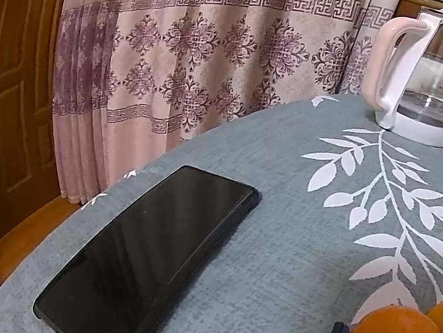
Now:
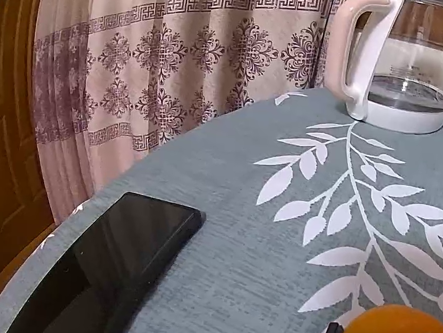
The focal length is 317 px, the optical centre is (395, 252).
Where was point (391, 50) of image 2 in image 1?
[422, 68]
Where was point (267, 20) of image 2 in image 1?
[302, 24]
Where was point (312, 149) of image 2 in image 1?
[350, 150]
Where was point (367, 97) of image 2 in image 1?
[396, 109]
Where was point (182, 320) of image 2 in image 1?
[249, 278]
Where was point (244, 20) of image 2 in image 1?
[278, 20]
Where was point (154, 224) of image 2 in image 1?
[217, 195]
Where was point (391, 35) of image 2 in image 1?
[424, 55]
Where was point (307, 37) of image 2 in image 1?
[339, 44]
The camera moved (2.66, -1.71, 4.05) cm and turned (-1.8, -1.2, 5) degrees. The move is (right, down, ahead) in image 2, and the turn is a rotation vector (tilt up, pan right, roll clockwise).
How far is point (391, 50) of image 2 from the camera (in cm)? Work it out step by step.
Match in image 1: (422, 68)
Lens distortion: too large to triangulate
Depth ≈ 32.0 cm
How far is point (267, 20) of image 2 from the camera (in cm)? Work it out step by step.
Match in image 1: (302, 24)
Lens distortion: too large to triangulate
Depth ≈ 45.3 cm
